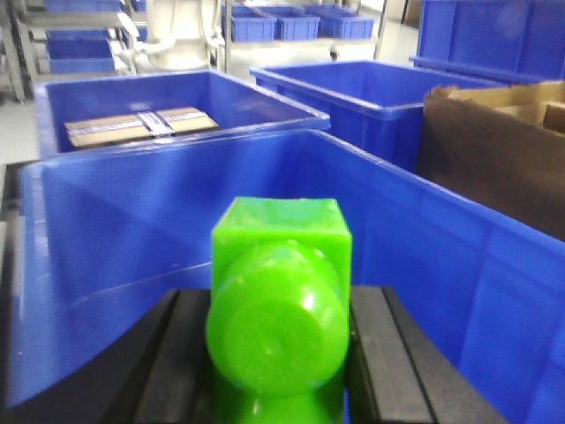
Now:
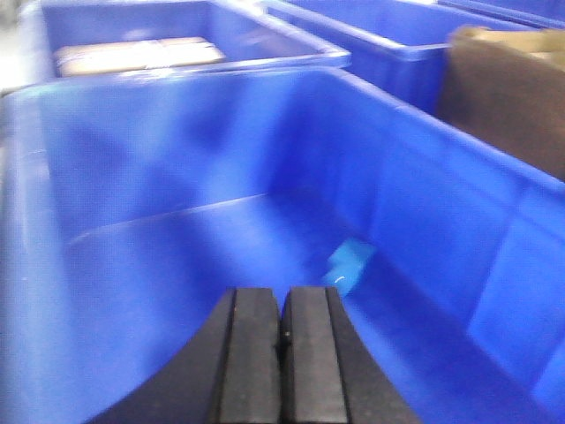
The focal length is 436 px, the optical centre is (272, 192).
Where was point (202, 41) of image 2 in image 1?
[196, 111]
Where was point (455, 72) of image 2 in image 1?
[431, 128]
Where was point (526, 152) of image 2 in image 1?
[502, 198]
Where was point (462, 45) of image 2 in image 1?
[435, 104]
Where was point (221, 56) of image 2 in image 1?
[214, 124]
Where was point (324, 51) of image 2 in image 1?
[308, 115]
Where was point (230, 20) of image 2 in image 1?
[224, 91]
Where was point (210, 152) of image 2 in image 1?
[206, 212]
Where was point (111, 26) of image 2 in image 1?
[114, 102]
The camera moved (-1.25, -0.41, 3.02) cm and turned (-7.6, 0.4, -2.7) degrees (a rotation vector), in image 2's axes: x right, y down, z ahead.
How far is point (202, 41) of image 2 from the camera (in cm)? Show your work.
Match in image 1: (196, 111)
Lens distortion: small
With the camera's turn undone = (196, 111) rotated by (7.6, -0.4, 2.7) degrees = (196, 45)
Parallax in x = 196 - 202 = -6 px, too small to triangulate
Estimated depth: about 85.2 cm
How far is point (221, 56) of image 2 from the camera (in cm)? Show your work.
Match in image 1: (214, 124)
Lens distortion: small
With the camera's turn undone = (214, 124) rotated by (7.6, -0.4, 2.7) degrees = (214, 60)
Parallax in x = 214 - 221 = -7 px, too small to triangulate
Estimated depth: about 80.5 cm
